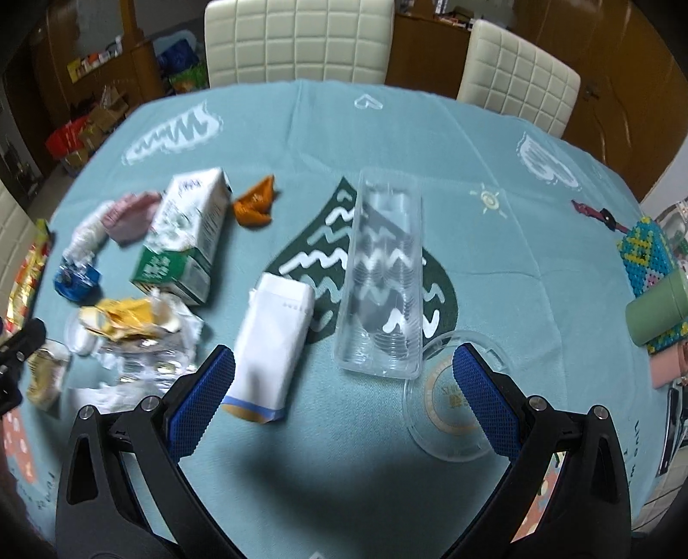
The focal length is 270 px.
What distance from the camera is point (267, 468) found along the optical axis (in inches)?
4.90

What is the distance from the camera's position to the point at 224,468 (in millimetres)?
120

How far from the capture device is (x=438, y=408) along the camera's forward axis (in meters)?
0.150

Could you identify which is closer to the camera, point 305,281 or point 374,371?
point 374,371

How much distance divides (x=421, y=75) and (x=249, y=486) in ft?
2.413

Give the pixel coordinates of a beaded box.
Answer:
(645, 254)

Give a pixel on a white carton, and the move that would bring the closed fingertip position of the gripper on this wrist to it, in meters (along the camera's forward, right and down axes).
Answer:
(270,357), offset (0.005, -0.040, 0.007)

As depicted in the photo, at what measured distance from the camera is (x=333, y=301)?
0.182m

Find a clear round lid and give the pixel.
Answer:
[447, 413]

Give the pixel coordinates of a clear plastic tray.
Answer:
(382, 275)

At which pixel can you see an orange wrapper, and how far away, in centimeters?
[255, 206], 20.4 centimeters

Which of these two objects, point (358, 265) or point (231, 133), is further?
point (231, 133)

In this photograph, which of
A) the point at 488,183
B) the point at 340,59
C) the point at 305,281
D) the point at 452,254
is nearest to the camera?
the point at 305,281

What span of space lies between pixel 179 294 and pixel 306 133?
0.235 meters

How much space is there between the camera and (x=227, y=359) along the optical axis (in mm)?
102

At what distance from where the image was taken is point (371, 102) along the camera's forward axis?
1.119ft

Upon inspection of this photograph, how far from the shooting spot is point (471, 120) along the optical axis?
354mm

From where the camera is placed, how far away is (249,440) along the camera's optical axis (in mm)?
132

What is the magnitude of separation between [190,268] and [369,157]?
21.1cm

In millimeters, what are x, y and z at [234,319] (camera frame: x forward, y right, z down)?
(170, -74, 30)

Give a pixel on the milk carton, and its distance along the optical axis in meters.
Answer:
[188,240], 0.153 meters

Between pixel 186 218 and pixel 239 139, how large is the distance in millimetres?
163

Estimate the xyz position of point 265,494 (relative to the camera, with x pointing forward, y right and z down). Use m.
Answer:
(0.115, -0.048, 0.133)
